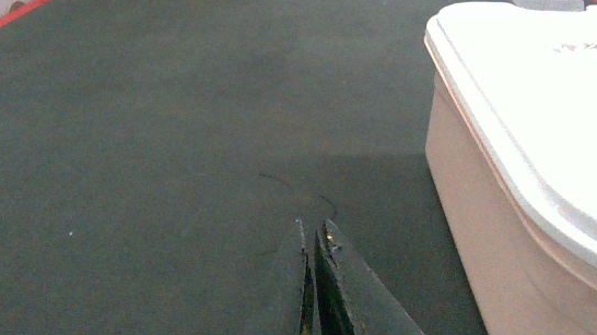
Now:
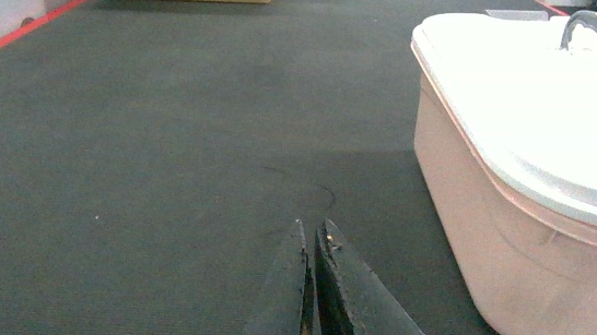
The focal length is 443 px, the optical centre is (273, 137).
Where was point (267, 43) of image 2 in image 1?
[268, 29]
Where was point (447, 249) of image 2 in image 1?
[462, 275]
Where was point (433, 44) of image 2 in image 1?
[450, 39]
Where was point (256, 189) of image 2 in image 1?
[249, 200]
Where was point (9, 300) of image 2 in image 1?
out of view
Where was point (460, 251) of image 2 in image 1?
[478, 284]
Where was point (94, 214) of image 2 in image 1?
[68, 229]
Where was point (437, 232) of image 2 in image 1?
[451, 254]
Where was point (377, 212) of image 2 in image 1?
[383, 228]
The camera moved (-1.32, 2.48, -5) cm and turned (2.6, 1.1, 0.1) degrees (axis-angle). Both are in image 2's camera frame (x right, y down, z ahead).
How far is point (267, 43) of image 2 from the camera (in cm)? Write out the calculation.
Same point in image 1: (268, 29)
Lens distortion: small
With the camera's turn undone = (268, 29) rotated by (-2.6, -1.1, -0.1) degrees = (259, 50)
Parallax in x = 259 - 267 = -8 px, too small to triangulate
Estimated depth ≈ 90.4 cm
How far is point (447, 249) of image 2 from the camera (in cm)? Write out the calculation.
Same point in image 1: (462, 275)
Lens distortion: small
With the camera's turn undone = (462, 275) rotated by (-2.6, -1.1, -0.1) degrees = (455, 296)
Parallax in y = 296 - 249 = 47 px
Pixels from centre = 296 - 137 = 159 px
Depth = (focal length × move down - pixels from centre × move ahead) / parallax = (443 × 2.48 - 159 × (-5)) / 47 = (1098.64 - (-795)) / 47 = 1893.64 / 47 = 40.3 cm
